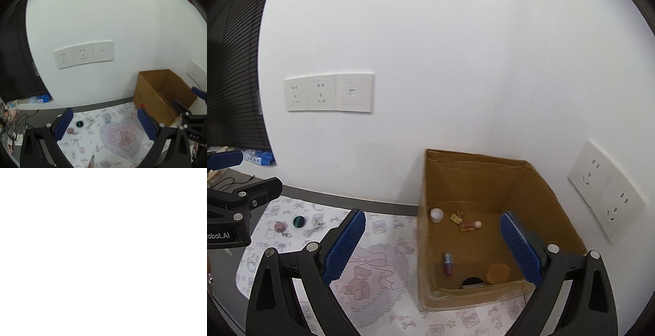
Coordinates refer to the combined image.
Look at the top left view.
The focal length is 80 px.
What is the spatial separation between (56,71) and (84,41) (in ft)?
0.625

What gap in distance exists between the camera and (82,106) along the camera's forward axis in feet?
1.644

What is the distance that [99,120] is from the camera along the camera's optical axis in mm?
420

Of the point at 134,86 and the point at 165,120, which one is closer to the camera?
the point at 165,120

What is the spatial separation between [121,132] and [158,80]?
0.410 meters

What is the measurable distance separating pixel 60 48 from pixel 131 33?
0.994ft

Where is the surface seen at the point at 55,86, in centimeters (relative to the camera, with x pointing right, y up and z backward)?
(-27.0, -0.6, -37.2)

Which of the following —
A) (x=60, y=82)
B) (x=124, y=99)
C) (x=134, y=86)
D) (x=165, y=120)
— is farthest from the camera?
(x=124, y=99)

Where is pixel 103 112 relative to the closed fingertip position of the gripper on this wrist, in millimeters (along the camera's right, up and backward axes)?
(-13, -131, -330)

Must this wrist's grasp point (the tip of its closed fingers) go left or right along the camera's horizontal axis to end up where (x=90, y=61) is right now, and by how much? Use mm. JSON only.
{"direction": "left", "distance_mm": 65}

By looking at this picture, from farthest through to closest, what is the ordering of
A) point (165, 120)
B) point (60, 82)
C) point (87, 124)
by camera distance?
point (87, 124) → point (60, 82) → point (165, 120)

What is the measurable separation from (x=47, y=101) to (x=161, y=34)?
788 mm

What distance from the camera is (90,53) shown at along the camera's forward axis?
0.305 m

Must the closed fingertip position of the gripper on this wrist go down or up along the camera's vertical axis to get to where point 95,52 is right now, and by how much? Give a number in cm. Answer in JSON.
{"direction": "up", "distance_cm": 17.2}

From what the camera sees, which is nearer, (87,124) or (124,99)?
(87,124)

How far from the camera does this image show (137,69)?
16.04 inches

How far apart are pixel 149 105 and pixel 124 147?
0.241m

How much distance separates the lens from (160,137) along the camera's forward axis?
0.154 ft

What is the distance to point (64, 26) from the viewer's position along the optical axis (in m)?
0.209

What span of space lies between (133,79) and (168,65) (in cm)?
30.0

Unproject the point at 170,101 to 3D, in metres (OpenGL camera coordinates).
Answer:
(0.472, -0.113, -0.418)

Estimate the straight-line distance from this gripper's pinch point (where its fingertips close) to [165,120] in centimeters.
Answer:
25.9

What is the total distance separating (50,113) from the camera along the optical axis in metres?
0.450

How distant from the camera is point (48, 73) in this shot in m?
0.315

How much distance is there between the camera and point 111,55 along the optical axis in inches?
13.01

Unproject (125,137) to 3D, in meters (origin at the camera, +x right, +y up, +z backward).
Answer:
(0.101, -0.268, -0.331)

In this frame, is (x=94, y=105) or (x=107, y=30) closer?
(x=107, y=30)
